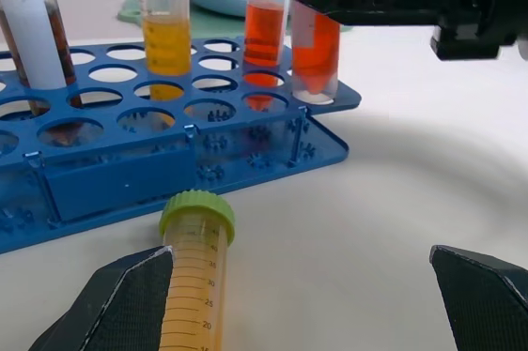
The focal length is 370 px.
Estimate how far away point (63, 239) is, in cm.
18.3
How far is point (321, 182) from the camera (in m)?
0.24
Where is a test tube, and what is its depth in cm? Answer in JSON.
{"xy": [316, 33], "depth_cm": 20.1}
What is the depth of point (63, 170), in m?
0.17
